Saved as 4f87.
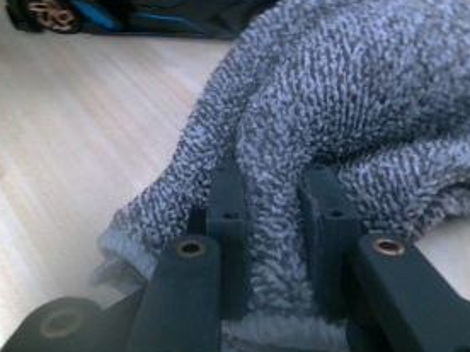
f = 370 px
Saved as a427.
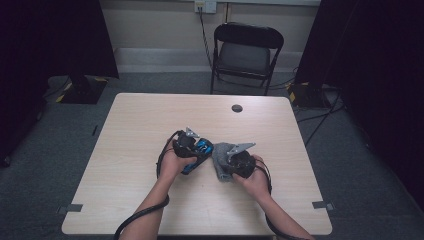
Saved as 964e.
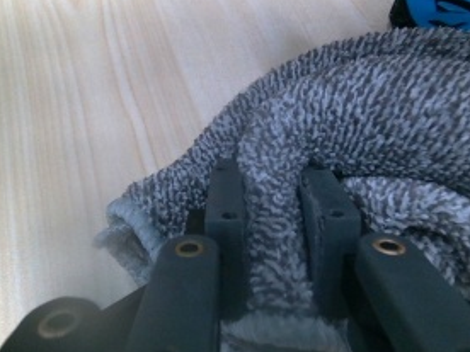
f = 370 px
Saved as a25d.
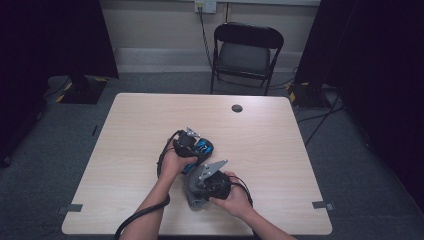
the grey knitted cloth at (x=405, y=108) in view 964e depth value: 84 mm
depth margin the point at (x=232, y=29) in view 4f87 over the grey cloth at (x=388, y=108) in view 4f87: 63 mm
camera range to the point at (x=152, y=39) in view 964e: 171 mm
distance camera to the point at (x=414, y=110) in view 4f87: 85 mm
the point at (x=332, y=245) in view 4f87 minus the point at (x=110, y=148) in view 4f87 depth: -64 mm
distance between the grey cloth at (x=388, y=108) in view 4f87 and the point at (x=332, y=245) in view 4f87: 36 mm
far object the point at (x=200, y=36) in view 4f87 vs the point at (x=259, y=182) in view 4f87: The point at (x=200, y=36) in view 4f87
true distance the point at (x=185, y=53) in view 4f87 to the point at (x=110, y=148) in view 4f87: 51 mm
